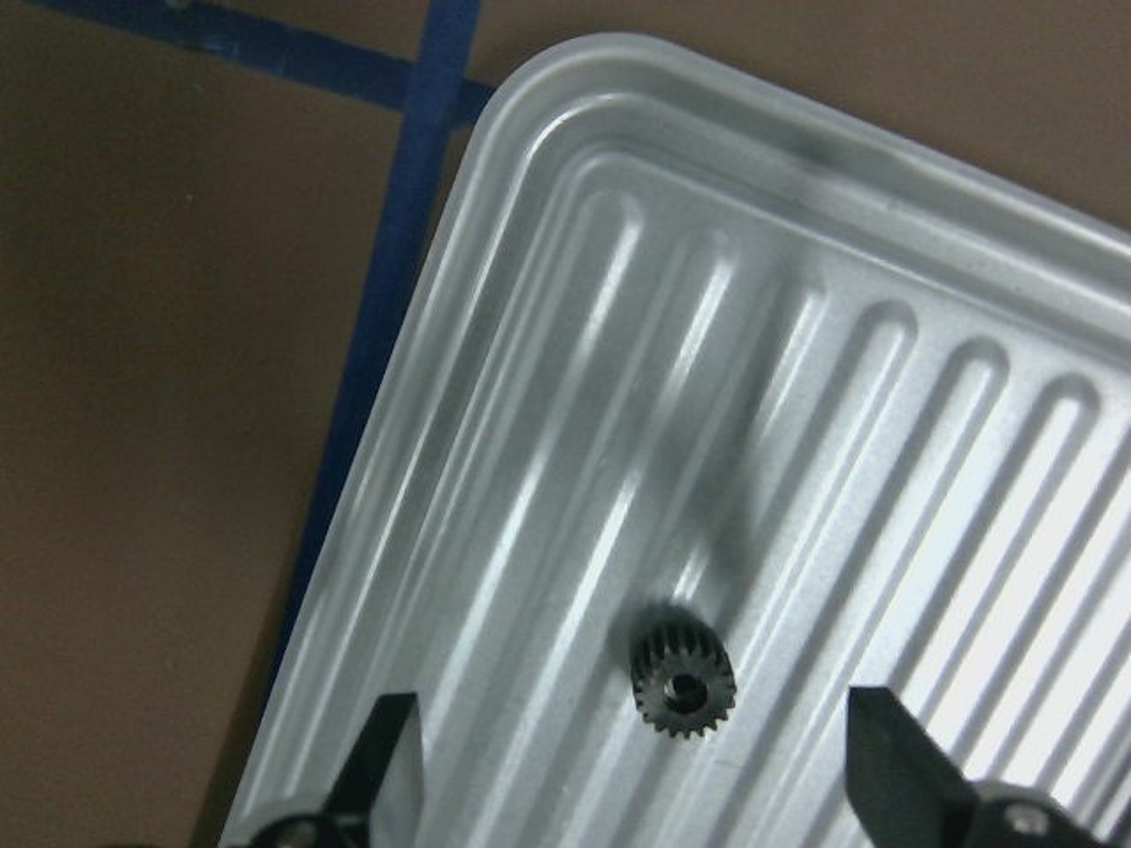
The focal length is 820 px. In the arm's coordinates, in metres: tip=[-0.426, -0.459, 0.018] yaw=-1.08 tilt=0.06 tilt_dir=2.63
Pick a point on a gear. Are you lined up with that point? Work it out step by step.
Gear: pixel (684, 689)
Going straight down, the gripper lands at: (630, 704)
Gap right in the picture ≈ 0.011 m
Gap up in the picture ≈ 0.002 m
Picture right, in the arm's axes = (cos(yaw), sin(yaw)) = (cos(-1.08), sin(-1.08)) = (0.471, -0.882)
Picture up, in the arm's axes = (-sin(yaw), cos(yaw)) = (0.882, 0.471)
Move = gap right × picture right + gap up × picture up = 0.011 × (0.471, -0.882) + 0.002 × (0.882, 0.471) = (0.007, -0.009) m
Goal = tip + move = (-0.426, -0.459) + (0.007, -0.009) = (-0.419, -0.468) m
Length of the move = √(0.007² + (-0.009)²) = 0.011 m
Lined up (within 0.02 m)? 0.011 < 0.02, so yes
